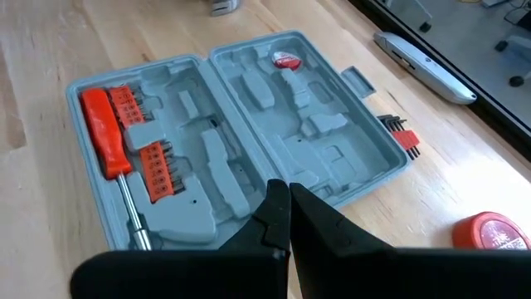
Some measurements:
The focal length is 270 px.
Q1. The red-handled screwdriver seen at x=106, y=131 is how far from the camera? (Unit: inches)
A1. 8.8in

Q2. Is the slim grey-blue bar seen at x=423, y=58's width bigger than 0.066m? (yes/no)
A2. No

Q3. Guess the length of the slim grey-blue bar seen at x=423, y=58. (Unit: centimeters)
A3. 15.2cm

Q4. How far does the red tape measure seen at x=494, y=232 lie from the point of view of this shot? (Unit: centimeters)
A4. 22.8cm

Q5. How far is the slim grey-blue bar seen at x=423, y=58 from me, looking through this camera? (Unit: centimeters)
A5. 35.0cm

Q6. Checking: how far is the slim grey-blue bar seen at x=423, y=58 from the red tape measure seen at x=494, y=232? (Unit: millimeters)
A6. 227mm

